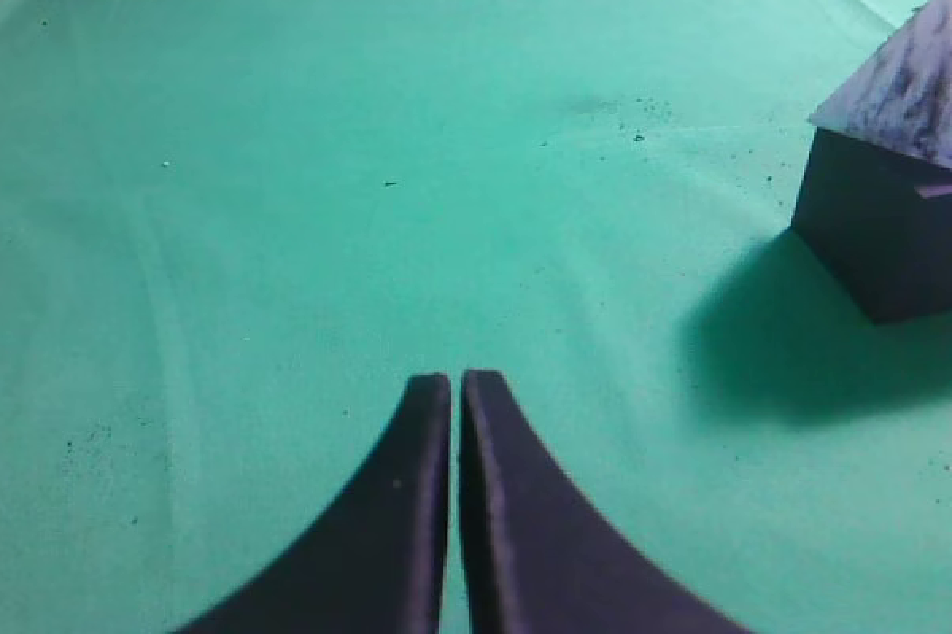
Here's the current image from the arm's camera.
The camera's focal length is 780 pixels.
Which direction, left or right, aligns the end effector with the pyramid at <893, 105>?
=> I'm going with right.
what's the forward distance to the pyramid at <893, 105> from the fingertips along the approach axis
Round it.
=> 18 centimetres.
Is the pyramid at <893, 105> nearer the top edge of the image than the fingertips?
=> Yes.
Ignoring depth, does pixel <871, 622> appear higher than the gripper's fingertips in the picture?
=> No.
